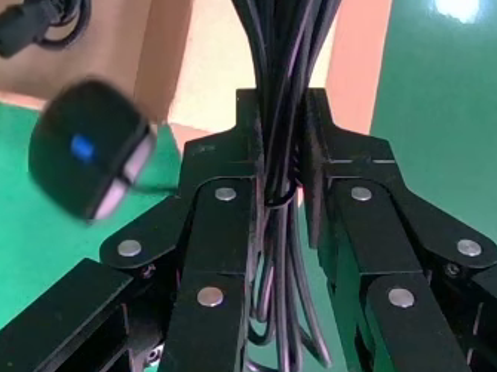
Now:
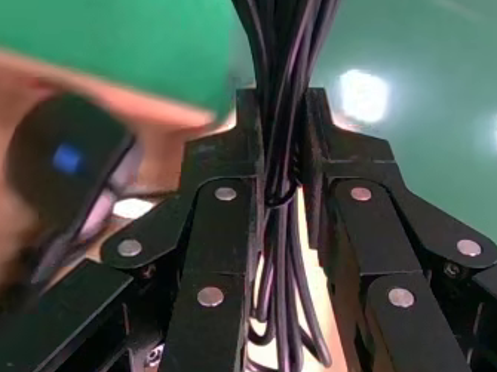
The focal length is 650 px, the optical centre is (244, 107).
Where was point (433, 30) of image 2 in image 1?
out of view
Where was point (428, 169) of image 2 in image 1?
out of view
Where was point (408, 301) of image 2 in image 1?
on the gripper
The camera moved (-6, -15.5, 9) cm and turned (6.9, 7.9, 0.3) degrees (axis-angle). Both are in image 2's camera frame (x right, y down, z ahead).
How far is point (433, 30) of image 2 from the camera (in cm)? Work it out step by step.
In image 1: out of view, so can't triangulate
Depth by eye ≈ 61.2 cm
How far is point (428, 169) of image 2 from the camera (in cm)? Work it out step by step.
In image 1: out of view, so can't triangulate
Depth by eye ≈ 58.4 cm
